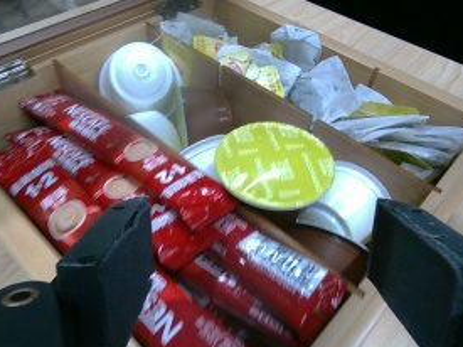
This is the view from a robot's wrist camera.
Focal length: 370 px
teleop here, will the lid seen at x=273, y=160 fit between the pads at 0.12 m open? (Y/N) Y.
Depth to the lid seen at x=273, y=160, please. Measured from the camera, the lid seen at x=273, y=160 is 0.159 m away.
